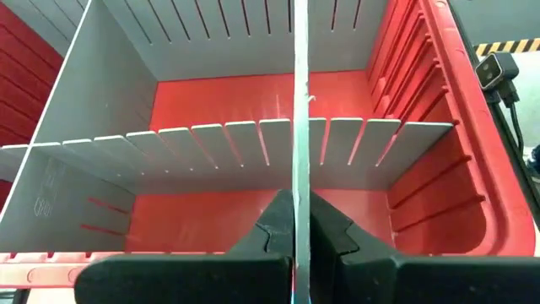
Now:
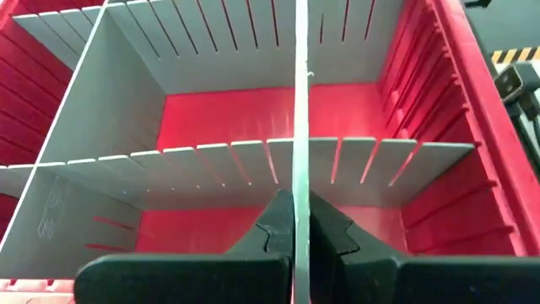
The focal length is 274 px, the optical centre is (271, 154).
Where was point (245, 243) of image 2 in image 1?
on the gripper
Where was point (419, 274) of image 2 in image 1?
on the gripper
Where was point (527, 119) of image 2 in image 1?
[505, 106]
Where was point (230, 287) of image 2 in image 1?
on the gripper
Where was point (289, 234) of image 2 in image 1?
on the gripper
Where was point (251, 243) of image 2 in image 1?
on the gripper
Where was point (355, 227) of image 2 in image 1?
on the gripper
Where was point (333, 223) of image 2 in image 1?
on the gripper
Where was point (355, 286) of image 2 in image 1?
on the gripper
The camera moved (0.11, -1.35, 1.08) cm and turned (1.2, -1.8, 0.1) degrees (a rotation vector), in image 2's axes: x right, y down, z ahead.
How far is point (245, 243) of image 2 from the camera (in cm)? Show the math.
Same point in image 1: it moves with the camera, so can't triangulate
Depth by eye ≈ 6.2 cm
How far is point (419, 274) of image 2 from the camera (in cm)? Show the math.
Same point in image 1: it moves with the camera, so can't triangulate
Depth by eye ≈ 3.5 cm
